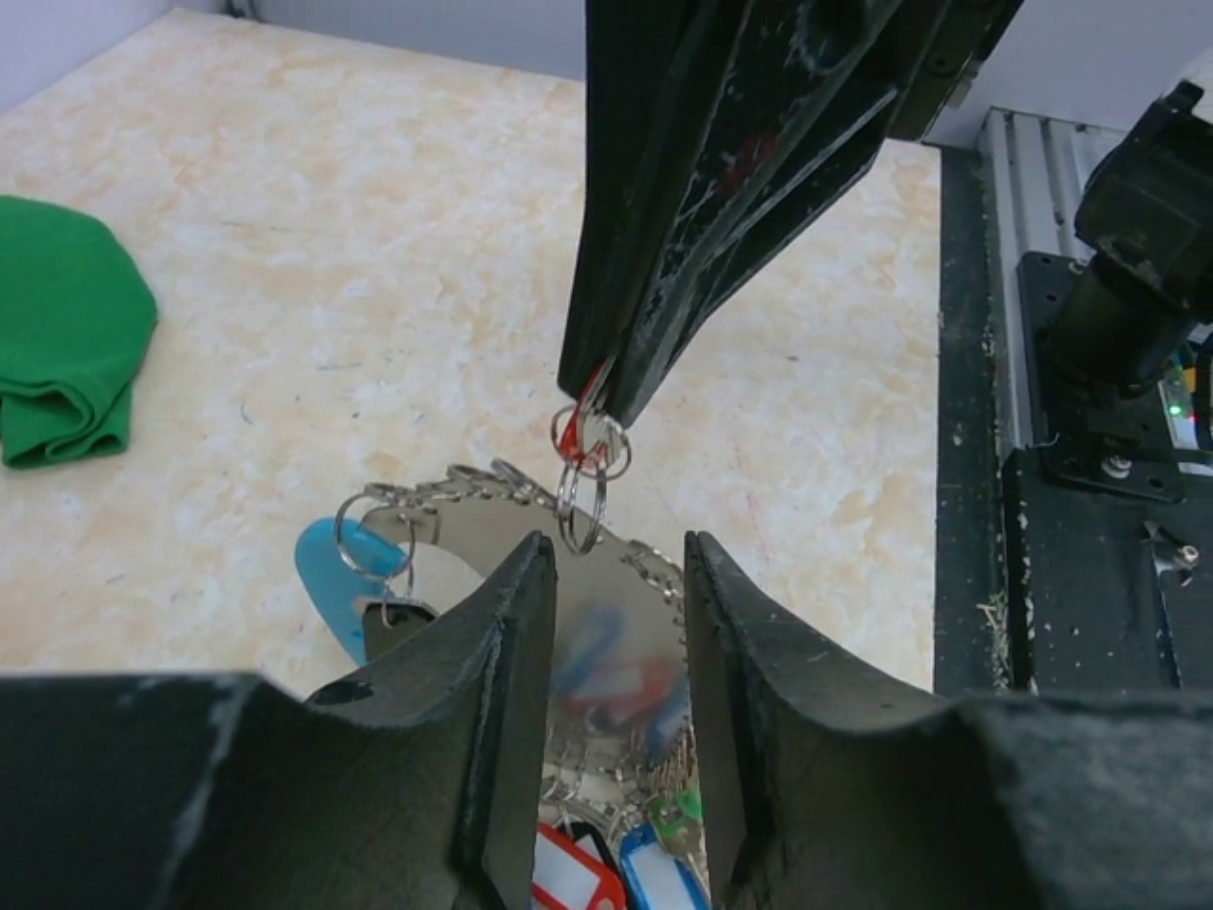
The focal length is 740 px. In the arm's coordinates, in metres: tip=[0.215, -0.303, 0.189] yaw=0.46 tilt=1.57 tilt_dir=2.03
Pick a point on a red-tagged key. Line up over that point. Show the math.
Red-tagged key: pixel (571, 880)
Spot straight below the gripper: (621, 786)
Error right in the image ≈ -0.018 m
Error up in the image ≈ -0.029 m
Image right, in the arm's axes = (cos(yaw), sin(yaw)) = (cos(0.46), sin(0.46)) = (0.896, 0.444)
Image up, in the arm's axes = (-sin(yaw), cos(yaw)) = (-0.444, 0.896)
Move = error right · image right + error up · image up = -0.018 · (0.896, 0.444) + (-0.029) · (-0.444, 0.896) = (-0.003, -0.034) m
Target = tip + move = (0.215, -0.303) + (-0.003, -0.034) = (0.212, -0.337) m
Length of the move = √((-0.003)² + (-0.034)²) = 0.034 m
Lined up before the move (within 0.02 m)? 0.034 ≥ 0.02, so no
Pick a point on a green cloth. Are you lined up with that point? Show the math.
Green cloth: pixel (78, 308)
Spot straight below the gripper: (621, 786)
Error right in the image ≈ -0.297 m
Error up in the image ≈ 0.234 m
Image right, in the arm's axes = (cos(yaw), sin(yaw)) = (cos(0.46), sin(0.46)) = (0.896, 0.444)
Image up, in the arm's axes = (-sin(yaw), cos(yaw)) = (-0.444, 0.896)
Move = error right · image right + error up · image up = -0.297 · (0.896, 0.444) + 0.234 · (-0.444, 0.896) = (-0.370, 0.078) m
Target = tip + move = (0.215, -0.303) + (-0.370, 0.078) = (-0.155, -0.225) m
Length of the move = √((-0.370)² + 0.078²) = 0.378 m
Lined up (within 0.02 m)? 0.378 ≥ 0.02, so no
